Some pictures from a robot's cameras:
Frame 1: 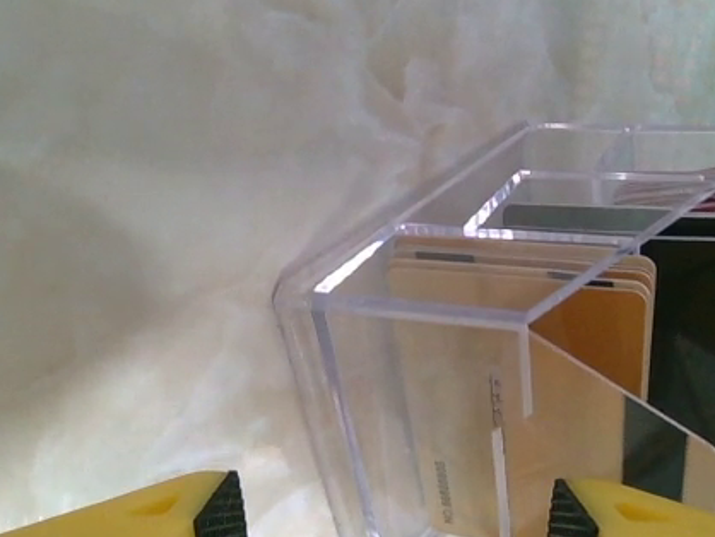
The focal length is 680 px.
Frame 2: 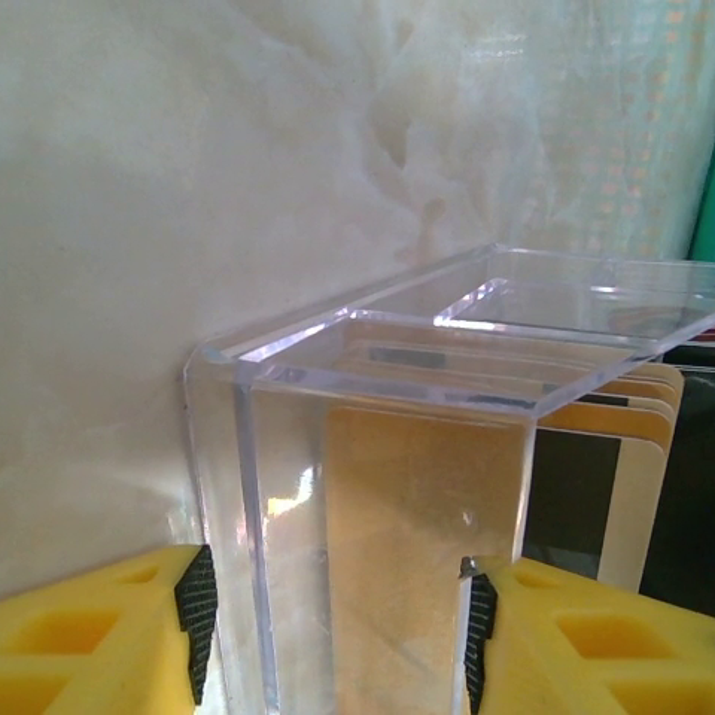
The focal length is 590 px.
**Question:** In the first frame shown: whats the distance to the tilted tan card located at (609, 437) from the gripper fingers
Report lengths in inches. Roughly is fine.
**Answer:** Approximately 2 in.

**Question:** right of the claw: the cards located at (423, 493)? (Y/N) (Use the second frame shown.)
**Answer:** Y.

